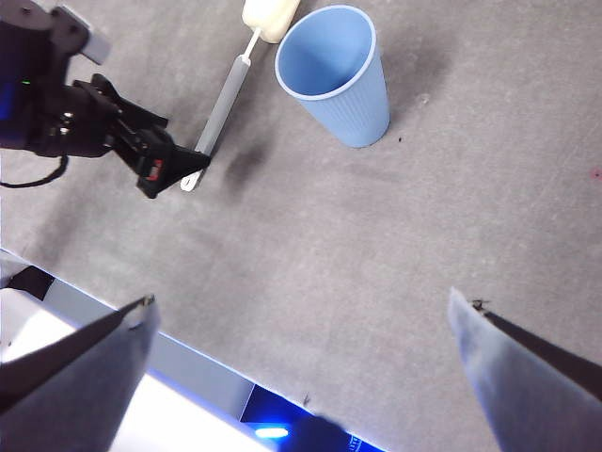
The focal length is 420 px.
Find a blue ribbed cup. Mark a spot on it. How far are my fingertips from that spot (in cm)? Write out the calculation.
Where the fingertips would meet: pixel (308, 306), depth ≈ 13.4 cm
Blue ribbed cup: pixel (329, 66), depth ≈ 37.6 cm
Ahead = object depth − fingertip depth = 37.6 − 13.4 = 24.2 cm
Right of the fingertips ≈ 1.9 cm
Down from the fingertips ≈ -16.6 cm
Distance = √(ahead² + right² + down²) = √(24.2² + 1.9² + (-16.6)²) = 29.4 cm
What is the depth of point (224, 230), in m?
0.44
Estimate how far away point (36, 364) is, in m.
0.09
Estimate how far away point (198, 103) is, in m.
0.51
